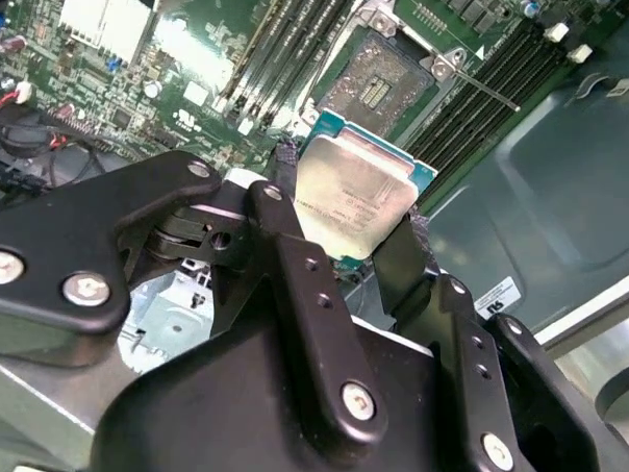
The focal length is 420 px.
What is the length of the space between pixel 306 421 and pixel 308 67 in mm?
234

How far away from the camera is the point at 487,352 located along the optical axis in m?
0.09

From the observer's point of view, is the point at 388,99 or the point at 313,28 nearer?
the point at 313,28

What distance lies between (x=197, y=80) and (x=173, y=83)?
0.054 ft

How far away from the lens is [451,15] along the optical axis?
235 millimetres

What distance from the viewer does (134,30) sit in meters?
0.24

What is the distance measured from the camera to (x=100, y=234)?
0.07m

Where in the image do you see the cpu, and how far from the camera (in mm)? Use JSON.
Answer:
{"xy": [360, 195], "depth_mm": 143}

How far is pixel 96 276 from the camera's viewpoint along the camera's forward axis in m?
0.06

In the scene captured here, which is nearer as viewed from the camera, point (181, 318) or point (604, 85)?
point (604, 85)

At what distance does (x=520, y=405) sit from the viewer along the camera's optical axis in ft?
0.33

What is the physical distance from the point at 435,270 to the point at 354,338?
2.52 inches

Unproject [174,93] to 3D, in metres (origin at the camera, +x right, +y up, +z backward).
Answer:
(-0.093, 0.094, -0.270)

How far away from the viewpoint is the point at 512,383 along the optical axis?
103 millimetres

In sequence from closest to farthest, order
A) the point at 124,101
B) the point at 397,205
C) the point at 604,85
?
1. the point at 397,205
2. the point at 604,85
3. the point at 124,101

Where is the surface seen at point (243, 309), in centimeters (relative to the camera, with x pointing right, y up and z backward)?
(-1.6, -1.7, -9.3)

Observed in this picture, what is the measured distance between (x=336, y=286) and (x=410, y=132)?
216mm

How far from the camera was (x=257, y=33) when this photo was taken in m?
0.24
